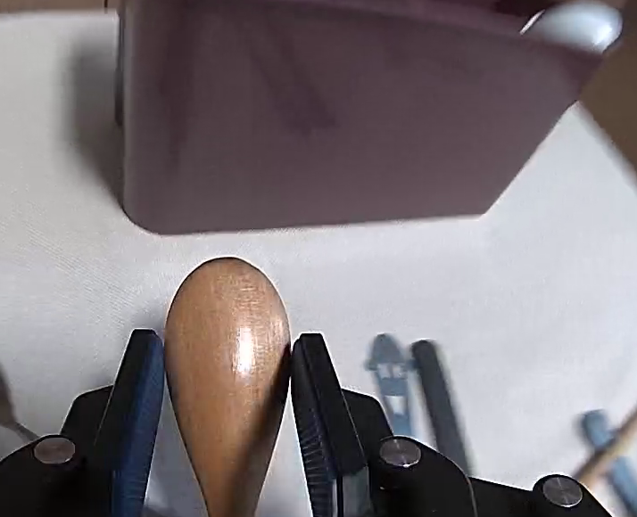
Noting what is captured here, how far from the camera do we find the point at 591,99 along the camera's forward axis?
20.72 inches

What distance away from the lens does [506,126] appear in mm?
200

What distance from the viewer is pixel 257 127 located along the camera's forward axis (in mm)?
161

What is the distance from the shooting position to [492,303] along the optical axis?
232 millimetres

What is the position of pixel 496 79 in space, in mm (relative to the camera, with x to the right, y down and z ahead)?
(63, -59, 175)

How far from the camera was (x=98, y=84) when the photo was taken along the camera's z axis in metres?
0.235

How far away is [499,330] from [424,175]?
0.073 metres

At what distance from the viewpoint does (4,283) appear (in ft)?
0.537

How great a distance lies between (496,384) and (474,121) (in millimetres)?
101

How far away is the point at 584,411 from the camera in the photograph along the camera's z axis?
8.40 inches

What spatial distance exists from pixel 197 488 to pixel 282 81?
121 millimetres

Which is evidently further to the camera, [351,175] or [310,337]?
[351,175]

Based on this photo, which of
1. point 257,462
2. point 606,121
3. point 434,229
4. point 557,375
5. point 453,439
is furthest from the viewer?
point 606,121

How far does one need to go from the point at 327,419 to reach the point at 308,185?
11.4 centimetres

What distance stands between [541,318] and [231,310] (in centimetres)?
16.8

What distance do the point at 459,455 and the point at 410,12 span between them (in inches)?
5.74

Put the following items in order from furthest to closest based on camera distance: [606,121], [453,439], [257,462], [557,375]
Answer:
[606,121], [557,375], [453,439], [257,462]

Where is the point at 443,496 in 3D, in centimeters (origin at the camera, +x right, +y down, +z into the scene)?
(1.9, 3.5, 7.4)

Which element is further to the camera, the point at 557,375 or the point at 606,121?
the point at 606,121

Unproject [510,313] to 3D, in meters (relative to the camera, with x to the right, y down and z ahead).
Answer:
(0.085, 0.025, 0.232)

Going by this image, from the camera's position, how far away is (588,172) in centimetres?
32.9

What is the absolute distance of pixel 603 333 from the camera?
0.804 ft

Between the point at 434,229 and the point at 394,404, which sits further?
the point at 434,229
